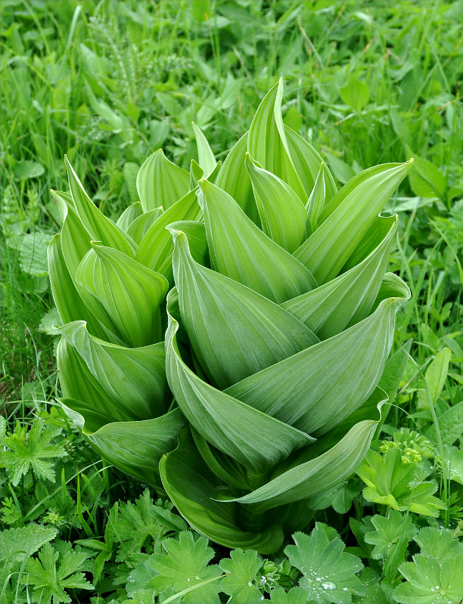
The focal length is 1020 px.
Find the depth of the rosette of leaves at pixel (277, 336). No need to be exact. Looks like 881 mm.
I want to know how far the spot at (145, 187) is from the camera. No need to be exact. 1100 mm, roughly.
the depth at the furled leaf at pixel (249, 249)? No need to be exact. About 873 mm.
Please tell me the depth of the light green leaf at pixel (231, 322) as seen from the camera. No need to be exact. Close to 875 mm.
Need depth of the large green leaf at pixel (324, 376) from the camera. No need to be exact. I'd say 878 mm.
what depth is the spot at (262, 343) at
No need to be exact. Depth: 885 mm.
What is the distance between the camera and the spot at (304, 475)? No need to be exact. 897 mm, roughly.
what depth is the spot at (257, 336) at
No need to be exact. Looks like 881 mm.
